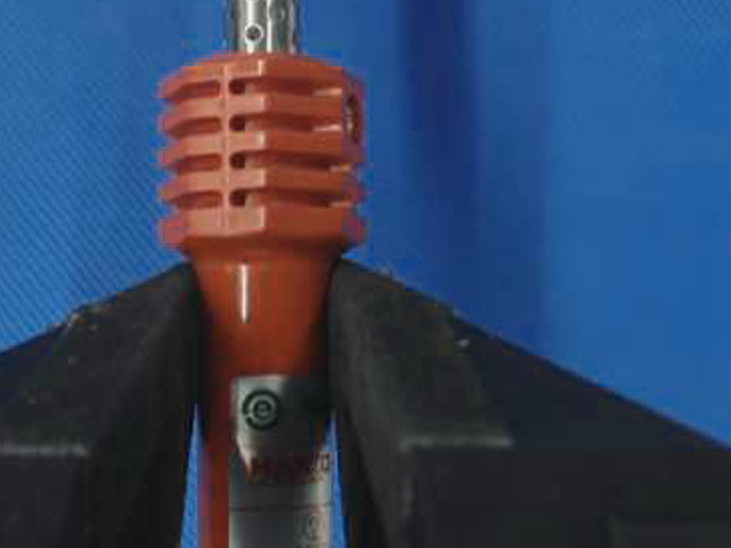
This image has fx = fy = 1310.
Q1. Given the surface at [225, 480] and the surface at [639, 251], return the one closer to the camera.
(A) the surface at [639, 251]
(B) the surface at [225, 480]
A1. B

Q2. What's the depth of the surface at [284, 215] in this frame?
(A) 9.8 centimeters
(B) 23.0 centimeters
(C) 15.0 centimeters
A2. C

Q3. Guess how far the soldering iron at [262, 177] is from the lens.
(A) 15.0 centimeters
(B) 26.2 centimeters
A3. A

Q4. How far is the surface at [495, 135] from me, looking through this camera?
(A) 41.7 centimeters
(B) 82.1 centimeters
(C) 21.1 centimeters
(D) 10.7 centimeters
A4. C

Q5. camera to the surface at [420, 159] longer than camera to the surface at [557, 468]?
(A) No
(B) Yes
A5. B

